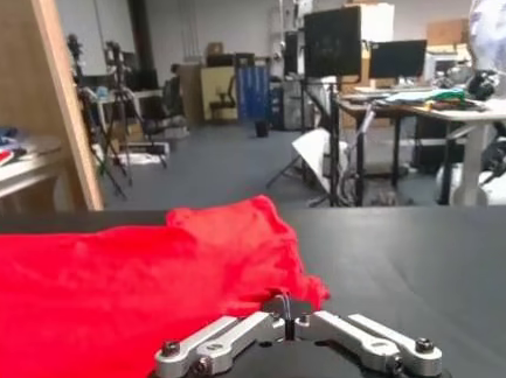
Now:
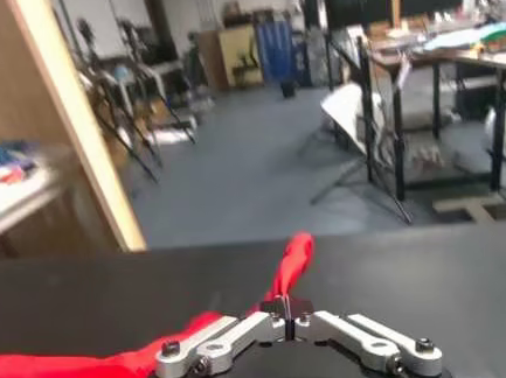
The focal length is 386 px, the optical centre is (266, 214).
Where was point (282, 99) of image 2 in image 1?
[254, 137]
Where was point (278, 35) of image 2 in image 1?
[257, 78]
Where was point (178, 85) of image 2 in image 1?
[155, 113]
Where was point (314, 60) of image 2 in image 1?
[289, 104]
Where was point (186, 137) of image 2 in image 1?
[158, 160]
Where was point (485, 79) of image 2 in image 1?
[438, 139]
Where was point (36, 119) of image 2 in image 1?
[25, 114]
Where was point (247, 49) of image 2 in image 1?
[226, 87]
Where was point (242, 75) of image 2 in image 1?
[218, 111]
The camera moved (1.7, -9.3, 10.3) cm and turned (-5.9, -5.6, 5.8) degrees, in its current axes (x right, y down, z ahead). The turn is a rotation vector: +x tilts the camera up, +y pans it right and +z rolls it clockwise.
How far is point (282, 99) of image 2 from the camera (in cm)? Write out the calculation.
Match in image 1: (254, 137)
Lens distortion: small
With the camera's turn undone = (254, 137) rotated by (5.9, 5.6, -5.8) degrees = (282, 94)
Disparity in y = 94 - 99 = -5 px, too small to triangulate
Depth ≈ 540.2 cm
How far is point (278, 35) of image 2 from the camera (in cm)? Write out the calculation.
Match in image 1: (257, 78)
Lens distortion: small
With the camera's turn undone = (257, 78) rotated by (5.9, 5.6, -5.8) degrees = (279, 31)
Disparity in y = 31 - 35 = -4 px, too small to triangulate
Depth ≈ 652.8 cm
